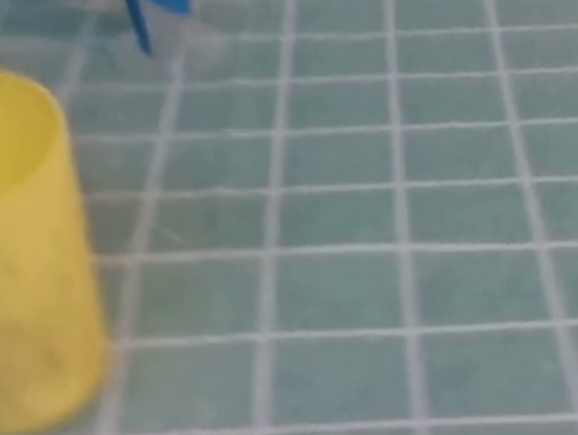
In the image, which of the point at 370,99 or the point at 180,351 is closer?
the point at 180,351

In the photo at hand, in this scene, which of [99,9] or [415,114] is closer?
[415,114]

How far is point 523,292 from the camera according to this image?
14.94 inches

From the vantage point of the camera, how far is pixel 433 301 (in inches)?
14.94

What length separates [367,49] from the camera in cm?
52.9

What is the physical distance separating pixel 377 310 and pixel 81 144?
0.173 metres

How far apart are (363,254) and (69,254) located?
122mm

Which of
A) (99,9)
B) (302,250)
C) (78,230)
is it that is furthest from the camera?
(99,9)

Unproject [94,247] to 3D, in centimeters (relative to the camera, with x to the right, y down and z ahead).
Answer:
(-7.5, 1.2, 42.3)

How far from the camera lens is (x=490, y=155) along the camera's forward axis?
0.449m

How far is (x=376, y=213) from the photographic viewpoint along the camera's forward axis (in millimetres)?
424

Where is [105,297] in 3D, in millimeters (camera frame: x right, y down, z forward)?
(-67, 29, 399)

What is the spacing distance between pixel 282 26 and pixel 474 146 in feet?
0.474

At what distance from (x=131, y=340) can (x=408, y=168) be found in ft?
0.456

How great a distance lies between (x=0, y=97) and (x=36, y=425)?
103 mm

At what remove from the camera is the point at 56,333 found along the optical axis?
330 millimetres

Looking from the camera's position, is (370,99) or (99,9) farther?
(99,9)

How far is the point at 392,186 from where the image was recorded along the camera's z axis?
17.21 inches

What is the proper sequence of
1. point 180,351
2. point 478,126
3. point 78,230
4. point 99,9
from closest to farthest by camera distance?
point 78,230 → point 180,351 → point 478,126 → point 99,9

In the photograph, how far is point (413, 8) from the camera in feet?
1.831

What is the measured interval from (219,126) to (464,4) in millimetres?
158

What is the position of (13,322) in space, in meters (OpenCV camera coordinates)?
(-0.078, 0.030, 0.315)

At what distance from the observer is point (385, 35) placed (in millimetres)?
538
